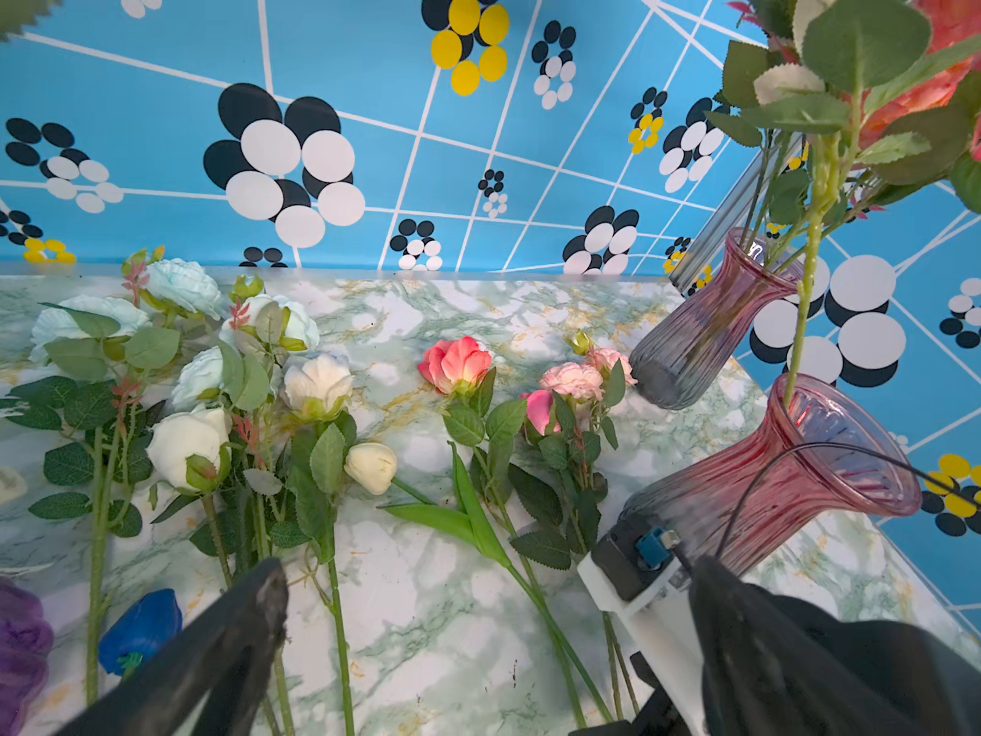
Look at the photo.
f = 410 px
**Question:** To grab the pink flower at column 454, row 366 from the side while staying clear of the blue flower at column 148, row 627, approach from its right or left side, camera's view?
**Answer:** right

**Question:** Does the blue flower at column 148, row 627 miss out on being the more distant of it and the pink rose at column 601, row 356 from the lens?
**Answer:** yes

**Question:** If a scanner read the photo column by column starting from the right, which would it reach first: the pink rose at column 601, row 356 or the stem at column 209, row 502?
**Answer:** the pink rose

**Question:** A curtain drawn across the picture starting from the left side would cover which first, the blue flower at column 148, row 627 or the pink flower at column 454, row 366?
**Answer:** the blue flower

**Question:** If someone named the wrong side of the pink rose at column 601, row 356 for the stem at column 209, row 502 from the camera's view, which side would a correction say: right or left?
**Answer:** left

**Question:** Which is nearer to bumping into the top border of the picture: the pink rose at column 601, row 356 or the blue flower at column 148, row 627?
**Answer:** the pink rose

